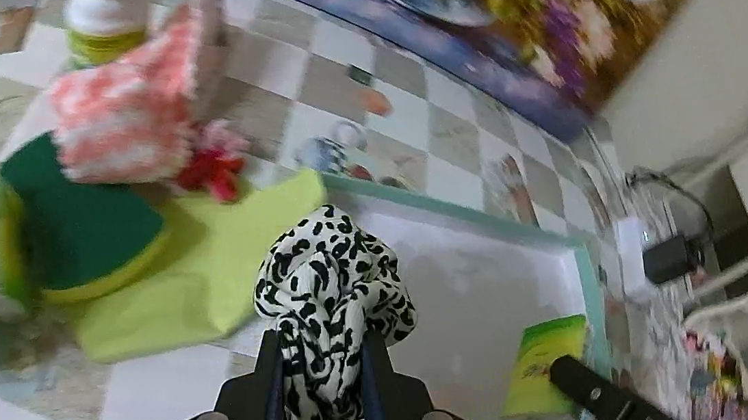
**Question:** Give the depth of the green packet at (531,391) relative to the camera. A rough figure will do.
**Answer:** 19 cm

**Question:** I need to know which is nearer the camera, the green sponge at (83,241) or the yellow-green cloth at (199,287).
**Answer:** The green sponge

